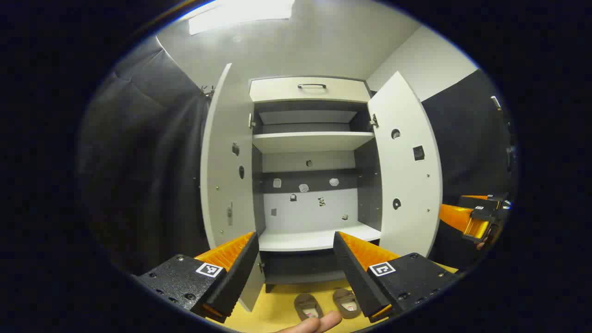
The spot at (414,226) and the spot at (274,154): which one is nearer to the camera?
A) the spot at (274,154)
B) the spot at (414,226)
B
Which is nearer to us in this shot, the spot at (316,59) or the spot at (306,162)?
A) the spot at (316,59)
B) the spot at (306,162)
B
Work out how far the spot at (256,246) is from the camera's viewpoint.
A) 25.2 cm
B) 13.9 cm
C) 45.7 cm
B
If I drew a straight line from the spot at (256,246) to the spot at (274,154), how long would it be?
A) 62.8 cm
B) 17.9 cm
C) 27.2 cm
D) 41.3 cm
A
